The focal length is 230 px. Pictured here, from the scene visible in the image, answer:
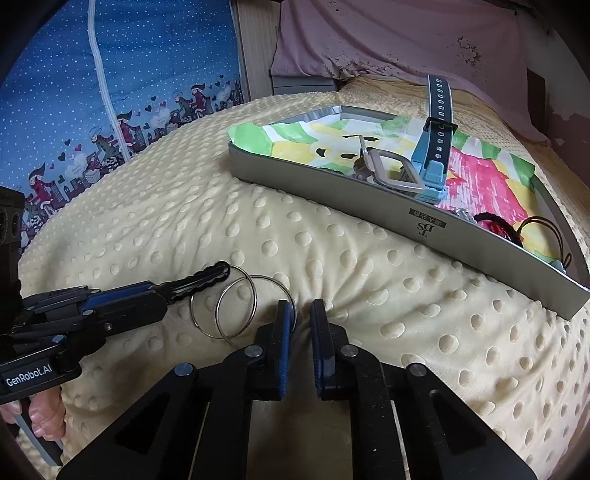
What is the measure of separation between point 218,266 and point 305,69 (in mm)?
1358

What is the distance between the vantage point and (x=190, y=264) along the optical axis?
0.134 metres

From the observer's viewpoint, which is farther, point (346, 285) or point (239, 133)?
point (239, 133)

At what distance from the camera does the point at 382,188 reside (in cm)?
12.1

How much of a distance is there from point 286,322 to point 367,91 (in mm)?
960

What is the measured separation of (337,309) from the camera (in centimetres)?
10.4

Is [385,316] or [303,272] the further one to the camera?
[303,272]

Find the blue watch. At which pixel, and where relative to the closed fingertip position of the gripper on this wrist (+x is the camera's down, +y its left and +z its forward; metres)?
[431,166], offset (-0.097, -0.099, 0.008)

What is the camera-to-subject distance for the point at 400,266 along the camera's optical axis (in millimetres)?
117

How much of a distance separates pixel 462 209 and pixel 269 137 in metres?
0.208

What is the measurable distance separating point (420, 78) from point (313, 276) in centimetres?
128.6

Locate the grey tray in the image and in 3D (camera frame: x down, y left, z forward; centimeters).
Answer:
[479,244], at (-0.3, -10.5, 9.8)

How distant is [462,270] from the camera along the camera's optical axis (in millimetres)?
110

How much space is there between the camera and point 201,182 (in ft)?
0.668

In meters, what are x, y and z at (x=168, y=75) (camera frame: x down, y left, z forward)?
(-0.682, 0.502, 0.584)

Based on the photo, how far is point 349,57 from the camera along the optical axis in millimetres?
915

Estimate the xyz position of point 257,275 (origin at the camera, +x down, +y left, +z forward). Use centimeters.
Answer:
(1.4, 2.1, 12.3)

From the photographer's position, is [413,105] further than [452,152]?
Yes

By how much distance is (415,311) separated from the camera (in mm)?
96
